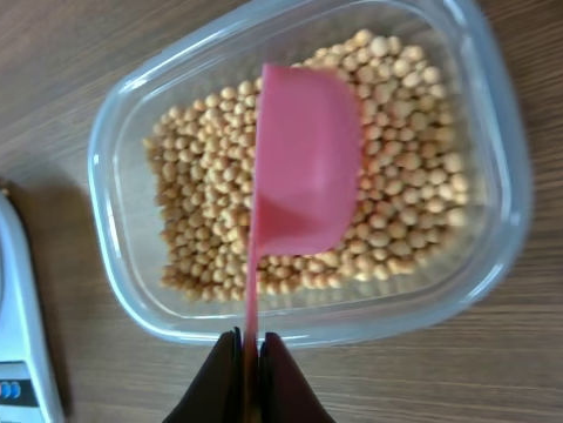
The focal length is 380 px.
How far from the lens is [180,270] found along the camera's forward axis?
174 millimetres

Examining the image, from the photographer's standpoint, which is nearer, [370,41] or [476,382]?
[370,41]

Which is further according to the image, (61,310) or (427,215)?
(61,310)

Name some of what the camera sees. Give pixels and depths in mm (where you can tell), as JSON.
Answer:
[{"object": "clear tub", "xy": [495, 241]}, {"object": "beans", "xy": [197, 212], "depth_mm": 176}, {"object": "pink scoop", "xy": [305, 165], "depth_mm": 136}]

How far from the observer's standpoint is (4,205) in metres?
0.288

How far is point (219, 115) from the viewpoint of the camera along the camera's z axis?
169 millimetres

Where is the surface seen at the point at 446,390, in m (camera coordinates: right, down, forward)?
(0.076, 0.083, 0.182)

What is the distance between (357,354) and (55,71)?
11.41 inches

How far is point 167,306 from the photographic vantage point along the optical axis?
6.41 inches

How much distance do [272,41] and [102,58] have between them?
0.573 feet

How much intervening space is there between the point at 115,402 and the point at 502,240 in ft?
0.902

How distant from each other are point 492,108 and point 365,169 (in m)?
0.056

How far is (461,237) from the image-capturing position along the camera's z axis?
5.44 inches

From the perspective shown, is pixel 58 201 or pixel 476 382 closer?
pixel 476 382

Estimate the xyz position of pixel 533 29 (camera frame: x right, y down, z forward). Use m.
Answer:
(0.103, -0.074, 0.163)

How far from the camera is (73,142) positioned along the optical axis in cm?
27.3

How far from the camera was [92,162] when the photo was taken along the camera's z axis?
0.537 ft

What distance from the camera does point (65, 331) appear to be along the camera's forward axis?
0.940 feet
